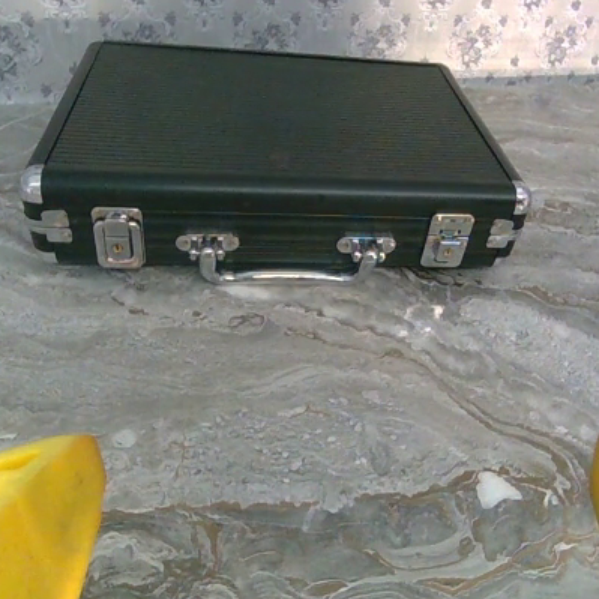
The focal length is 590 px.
I'd like the real length of the black case, please. [centimetres] Digits only.

28.9

How far is the black case from me, looking through this camera (centimetres)? Digits only.

37.9

